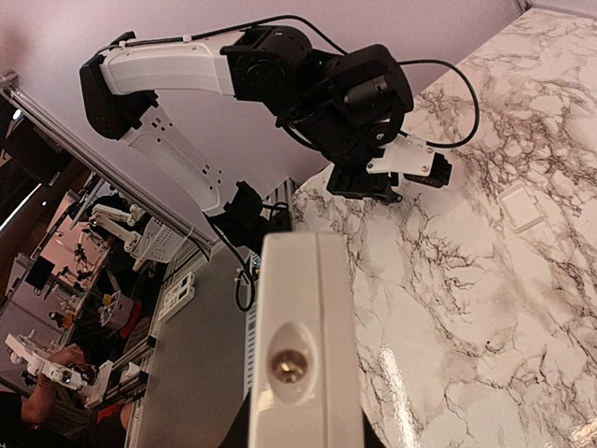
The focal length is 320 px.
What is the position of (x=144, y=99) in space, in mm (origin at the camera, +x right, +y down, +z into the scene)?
(-204, -170, 394)

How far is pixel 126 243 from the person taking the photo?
128.8cm

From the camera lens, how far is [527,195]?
0.953 feet

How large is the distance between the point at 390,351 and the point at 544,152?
0.977 feet

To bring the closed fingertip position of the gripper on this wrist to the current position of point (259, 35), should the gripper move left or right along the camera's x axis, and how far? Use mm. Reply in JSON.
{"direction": "left", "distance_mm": 34}

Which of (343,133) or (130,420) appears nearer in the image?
(343,133)

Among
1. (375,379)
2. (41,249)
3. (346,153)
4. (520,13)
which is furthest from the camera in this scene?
(41,249)

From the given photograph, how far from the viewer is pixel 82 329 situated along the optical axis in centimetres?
253.7

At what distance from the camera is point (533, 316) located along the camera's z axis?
8.75 inches

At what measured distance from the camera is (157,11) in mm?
506

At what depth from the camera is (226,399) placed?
444 mm

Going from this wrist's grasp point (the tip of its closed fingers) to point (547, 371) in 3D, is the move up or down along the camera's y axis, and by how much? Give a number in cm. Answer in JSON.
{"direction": "down", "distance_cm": 7.1}

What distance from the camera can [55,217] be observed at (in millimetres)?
3250

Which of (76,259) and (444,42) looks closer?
(444,42)

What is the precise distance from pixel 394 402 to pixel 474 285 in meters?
0.14

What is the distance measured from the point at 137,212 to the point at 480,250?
1.26 metres

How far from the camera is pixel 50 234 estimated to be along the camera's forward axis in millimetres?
3111

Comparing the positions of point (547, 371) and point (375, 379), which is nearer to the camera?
point (547, 371)

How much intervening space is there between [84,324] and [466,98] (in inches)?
130.10

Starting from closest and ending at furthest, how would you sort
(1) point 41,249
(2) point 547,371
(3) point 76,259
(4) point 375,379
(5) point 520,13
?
(2) point 547,371, (4) point 375,379, (5) point 520,13, (1) point 41,249, (3) point 76,259

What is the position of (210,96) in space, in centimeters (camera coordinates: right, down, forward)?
(-17.0, -26.2, 62.8)

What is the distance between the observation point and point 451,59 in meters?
0.59

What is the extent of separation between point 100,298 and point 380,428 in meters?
3.40

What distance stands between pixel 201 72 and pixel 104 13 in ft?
1.49

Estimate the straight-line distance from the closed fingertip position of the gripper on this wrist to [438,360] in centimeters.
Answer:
23.9

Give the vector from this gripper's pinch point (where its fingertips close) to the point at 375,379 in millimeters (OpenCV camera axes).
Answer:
(87, 116, 212)

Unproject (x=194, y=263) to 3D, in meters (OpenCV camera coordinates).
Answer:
(-0.277, 0.120, 0.889)
